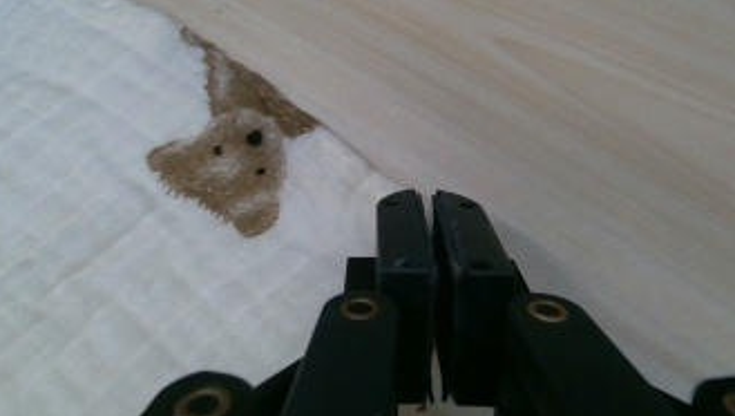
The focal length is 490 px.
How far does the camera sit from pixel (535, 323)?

6.6 centimeters

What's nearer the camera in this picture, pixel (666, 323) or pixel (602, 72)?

pixel (666, 323)

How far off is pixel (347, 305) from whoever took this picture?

7.2 centimeters

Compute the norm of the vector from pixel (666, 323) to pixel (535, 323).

6.0 centimeters

